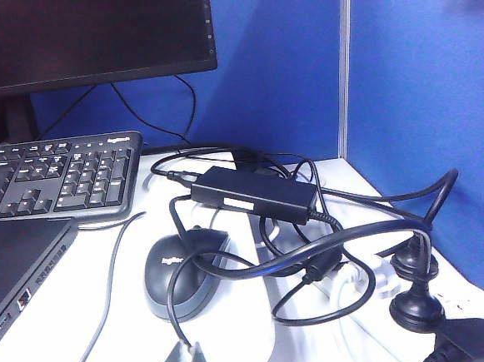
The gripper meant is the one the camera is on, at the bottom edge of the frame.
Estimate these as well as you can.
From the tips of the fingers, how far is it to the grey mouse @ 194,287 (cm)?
16.9cm
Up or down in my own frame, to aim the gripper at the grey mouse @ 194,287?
Down
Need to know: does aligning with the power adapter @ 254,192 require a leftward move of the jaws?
No
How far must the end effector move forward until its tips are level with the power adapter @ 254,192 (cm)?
28.1cm
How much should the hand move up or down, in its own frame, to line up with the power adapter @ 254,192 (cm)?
Down by 12.1cm
